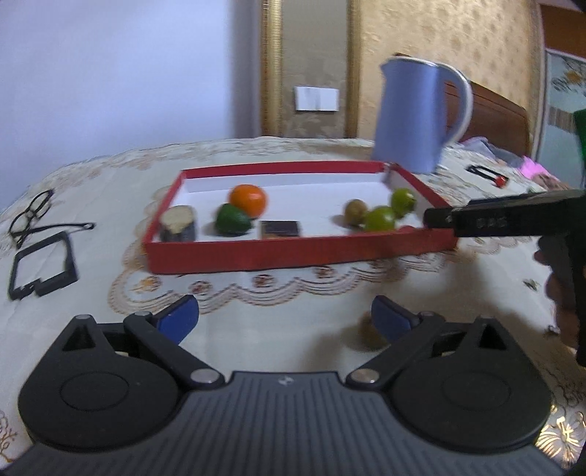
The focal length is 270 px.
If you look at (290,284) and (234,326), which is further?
(290,284)

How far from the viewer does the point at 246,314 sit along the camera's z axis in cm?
18.4

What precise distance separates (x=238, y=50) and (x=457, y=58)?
1232 millimetres

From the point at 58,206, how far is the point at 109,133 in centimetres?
56.3

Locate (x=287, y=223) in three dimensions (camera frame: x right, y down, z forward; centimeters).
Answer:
(0.1, -0.6, 22.7)

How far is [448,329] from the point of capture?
81mm

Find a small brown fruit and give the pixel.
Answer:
[370, 331]

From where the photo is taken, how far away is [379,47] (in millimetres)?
930

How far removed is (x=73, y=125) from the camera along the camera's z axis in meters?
0.683

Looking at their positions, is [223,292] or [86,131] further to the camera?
[86,131]

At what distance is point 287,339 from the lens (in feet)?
0.546

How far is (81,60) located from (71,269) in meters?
0.876

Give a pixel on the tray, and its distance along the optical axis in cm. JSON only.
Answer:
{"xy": [293, 253], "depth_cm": 22.0}

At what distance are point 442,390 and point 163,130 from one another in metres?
0.995

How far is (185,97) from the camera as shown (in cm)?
81.7

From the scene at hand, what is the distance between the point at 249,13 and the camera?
73.8 cm

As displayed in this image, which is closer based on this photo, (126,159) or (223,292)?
(223,292)

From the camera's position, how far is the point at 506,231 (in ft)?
0.438

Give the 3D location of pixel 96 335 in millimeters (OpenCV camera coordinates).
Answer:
(-63, 35, 70)
